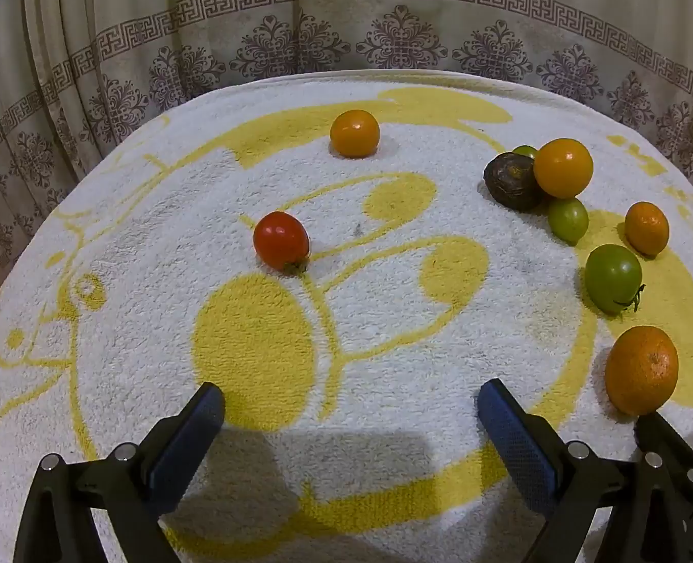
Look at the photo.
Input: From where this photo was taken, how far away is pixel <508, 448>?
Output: 7.7 centimeters
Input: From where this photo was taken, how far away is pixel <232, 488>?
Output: 8.8 centimeters
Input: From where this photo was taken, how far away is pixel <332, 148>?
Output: 23.0 centimeters
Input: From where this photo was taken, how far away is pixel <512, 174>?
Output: 16.8 centimeters
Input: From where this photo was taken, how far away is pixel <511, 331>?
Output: 12.5 centimeters
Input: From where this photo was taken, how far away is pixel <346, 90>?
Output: 33.1 centimeters
